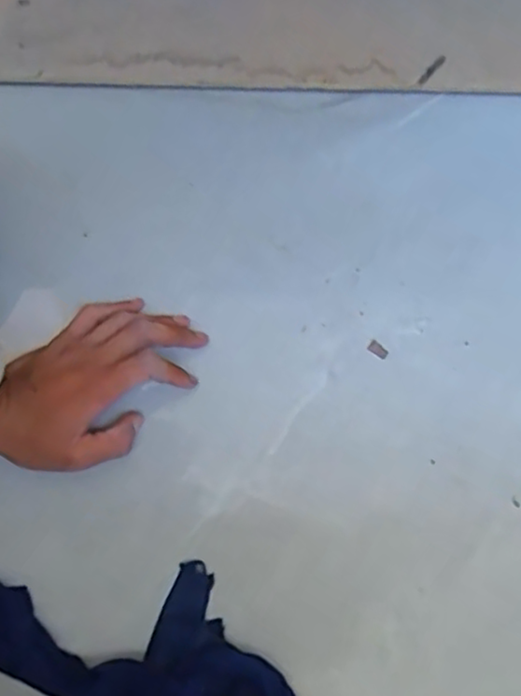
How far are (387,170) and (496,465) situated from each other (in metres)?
0.274

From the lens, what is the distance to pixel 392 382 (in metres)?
0.520

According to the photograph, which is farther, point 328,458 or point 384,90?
point 384,90

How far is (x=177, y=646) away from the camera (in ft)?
1.497

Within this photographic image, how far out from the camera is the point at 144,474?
51.3 centimetres

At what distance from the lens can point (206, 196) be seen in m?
0.604

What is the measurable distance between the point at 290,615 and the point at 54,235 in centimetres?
36.9

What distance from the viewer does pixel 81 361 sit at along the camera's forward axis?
19.98 inches

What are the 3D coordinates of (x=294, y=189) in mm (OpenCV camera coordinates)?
(31, -139, 588)

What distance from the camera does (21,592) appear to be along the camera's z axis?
490mm

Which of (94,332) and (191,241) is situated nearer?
(94,332)

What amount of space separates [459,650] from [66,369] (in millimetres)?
336

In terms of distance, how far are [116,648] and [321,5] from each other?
1.911 feet

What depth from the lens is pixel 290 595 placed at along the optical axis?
1.570 ft

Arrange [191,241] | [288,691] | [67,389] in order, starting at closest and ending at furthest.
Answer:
[288,691] < [67,389] < [191,241]

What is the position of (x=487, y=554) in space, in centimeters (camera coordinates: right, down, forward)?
(16.1, 14.6, 46.4)

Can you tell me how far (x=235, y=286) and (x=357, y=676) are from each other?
0.309 meters

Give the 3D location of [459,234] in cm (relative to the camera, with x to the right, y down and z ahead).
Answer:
(17.3, -9.8, 56.7)

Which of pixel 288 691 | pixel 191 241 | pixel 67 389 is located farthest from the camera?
pixel 191 241

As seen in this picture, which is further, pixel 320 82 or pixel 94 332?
pixel 320 82

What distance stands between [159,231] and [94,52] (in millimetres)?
193

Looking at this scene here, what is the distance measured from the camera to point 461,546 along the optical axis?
0.468m

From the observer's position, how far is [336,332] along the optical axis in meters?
0.538
